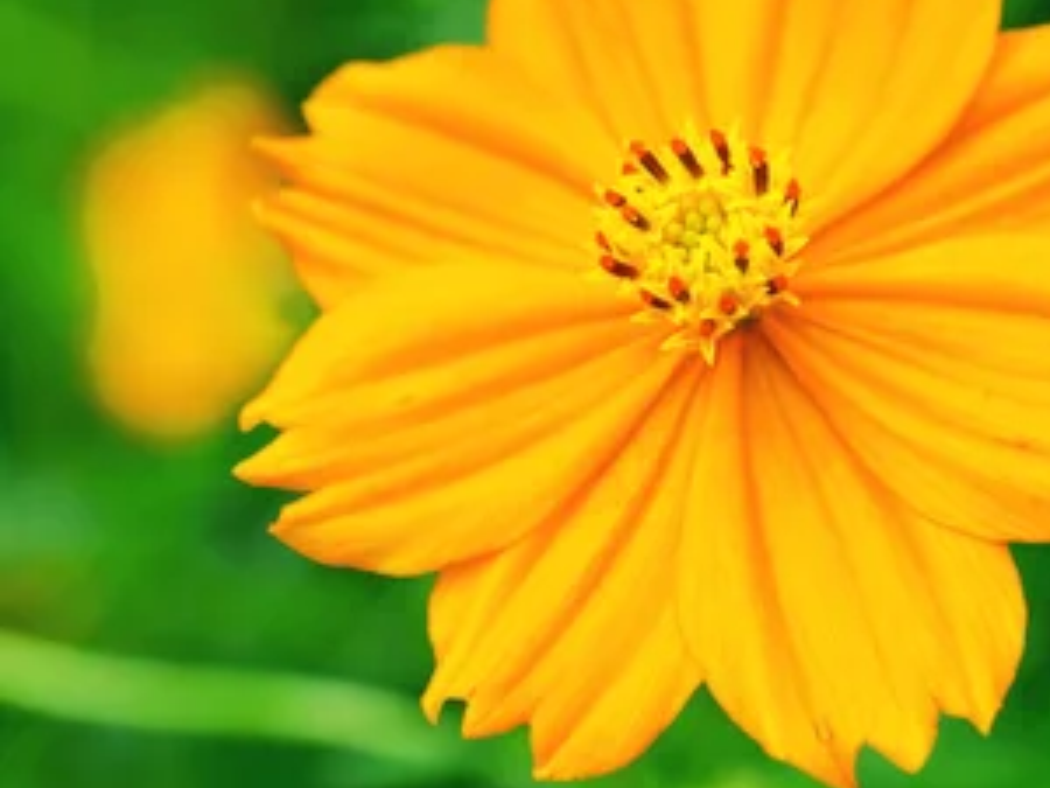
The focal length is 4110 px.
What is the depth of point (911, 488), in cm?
25.3
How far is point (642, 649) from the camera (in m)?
0.250
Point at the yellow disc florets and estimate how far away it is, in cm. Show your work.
Position in the image: (701, 236)
Edge pixels: (698, 138), (708, 362)
Size in pixels = √((708 - 698)² + (362 - 138)²) = 224 px
Physical size ≈ 1.5 cm
Depth = focal length × physical size / size in pixels = 4110 × 1.5 / 224 = 27.5 cm
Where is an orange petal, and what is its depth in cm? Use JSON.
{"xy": [1009, 379], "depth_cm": 25.5}
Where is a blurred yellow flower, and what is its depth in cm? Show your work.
Position in the image: (183, 264)
Edge pixels: (166, 439), (197, 92)
Size in pixels = √((197 - 166)² + (439 - 92)²) = 348 px
Physical size ≈ 3.9 cm
Depth = focal length × physical size / size in pixels = 4110 × 3.9 / 348 = 46.1 cm
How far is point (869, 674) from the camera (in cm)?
25.0
